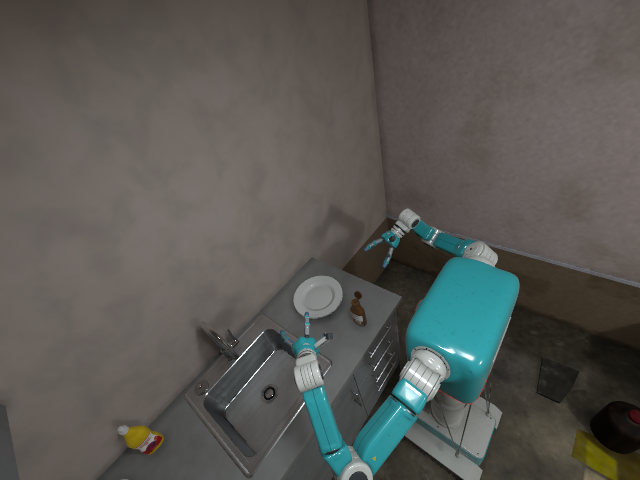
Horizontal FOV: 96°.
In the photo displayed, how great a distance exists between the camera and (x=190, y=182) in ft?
3.615

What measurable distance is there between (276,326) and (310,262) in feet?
1.504

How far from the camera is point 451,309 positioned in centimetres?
93.3

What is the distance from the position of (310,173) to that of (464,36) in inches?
38.57

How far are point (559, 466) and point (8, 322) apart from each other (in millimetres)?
2483

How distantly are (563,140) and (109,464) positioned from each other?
248.6 cm

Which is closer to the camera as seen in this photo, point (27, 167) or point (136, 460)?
point (27, 167)

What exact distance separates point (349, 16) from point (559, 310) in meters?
2.292

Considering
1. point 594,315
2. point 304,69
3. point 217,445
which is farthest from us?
point 594,315

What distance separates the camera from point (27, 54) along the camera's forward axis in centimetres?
70.3

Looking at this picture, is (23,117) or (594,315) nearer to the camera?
(23,117)

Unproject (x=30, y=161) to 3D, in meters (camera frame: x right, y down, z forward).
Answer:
(-0.763, -0.207, 0.761)

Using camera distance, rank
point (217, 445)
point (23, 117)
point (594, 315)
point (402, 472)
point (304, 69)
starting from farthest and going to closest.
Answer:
point (594, 315)
point (402, 472)
point (304, 69)
point (217, 445)
point (23, 117)

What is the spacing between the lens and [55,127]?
77.8 cm

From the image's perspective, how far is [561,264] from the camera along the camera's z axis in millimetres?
1777

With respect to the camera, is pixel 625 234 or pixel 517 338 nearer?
pixel 625 234

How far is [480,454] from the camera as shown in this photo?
57.80 inches

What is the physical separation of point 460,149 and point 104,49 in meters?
1.714

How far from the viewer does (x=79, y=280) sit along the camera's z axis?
3.025ft

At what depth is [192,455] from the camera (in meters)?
1.150

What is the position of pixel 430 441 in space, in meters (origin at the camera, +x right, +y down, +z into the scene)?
(0.628, 1.144, 1.639)

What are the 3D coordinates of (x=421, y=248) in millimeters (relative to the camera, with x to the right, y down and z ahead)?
(873, 73, 2483)

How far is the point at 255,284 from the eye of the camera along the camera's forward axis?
5.010ft
